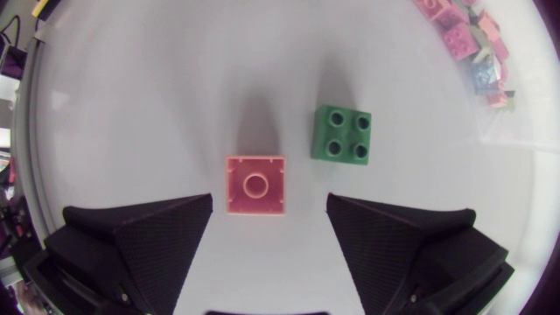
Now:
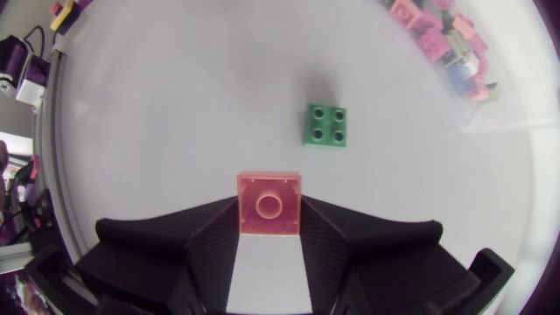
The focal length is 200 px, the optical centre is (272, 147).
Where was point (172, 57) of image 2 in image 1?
[151, 39]
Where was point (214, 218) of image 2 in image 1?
on the gripper
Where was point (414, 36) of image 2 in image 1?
[439, 30]
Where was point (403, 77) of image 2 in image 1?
[429, 76]
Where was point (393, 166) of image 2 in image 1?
[413, 182]
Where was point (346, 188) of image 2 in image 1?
hidden
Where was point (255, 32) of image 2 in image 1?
[253, 8]
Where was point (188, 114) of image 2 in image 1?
[166, 111]
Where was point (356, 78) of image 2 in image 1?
[379, 72]
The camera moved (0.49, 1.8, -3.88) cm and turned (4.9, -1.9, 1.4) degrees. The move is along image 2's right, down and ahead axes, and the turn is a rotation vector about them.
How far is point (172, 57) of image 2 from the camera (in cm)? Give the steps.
Match in image 1: (151, 39)
Lens distortion: too large to triangulate
Depth ~ 17.9 cm
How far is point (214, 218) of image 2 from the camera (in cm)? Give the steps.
Match in image 1: it moves with the camera, so can't triangulate
Depth ~ 6.2 cm
